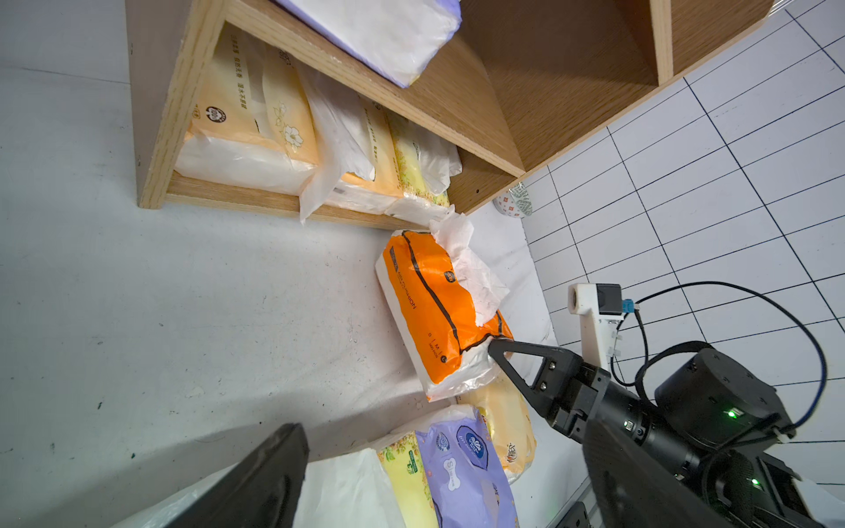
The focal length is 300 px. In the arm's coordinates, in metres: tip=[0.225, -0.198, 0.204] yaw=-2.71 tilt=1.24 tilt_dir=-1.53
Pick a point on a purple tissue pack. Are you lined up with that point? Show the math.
Purple tissue pack: pixel (468, 481)
Spot straight below the gripper: (226, 456)
Gap right in the picture ≈ 0.177 m
Gap up in the picture ≈ -0.013 m
Picture right, in the arm's axes = (cos(yaw), sin(yaw)) = (cos(-2.71), sin(-2.71)) = (-0.908, -0.418)
Picture up, in the arm's axes = (-sin(yaw), cos(yaw)) = (0.418, -0.908)
Move = gap right · picture right + gap up · picture up = 0.177 · (-0.908, -0.418) + (-0.013) · (0.418, -0.908) = (-0.166, -0.062) m
New position = tip + move = (0.225, -0.198) + (-0.166, -0.062) = (0.059, -0.260) m
Length of the move = √((-0.166)² + (-0.062)²) = 0.177 m
Lined up (within 0.02 m)? 0.177 ≥ 0.02, so no
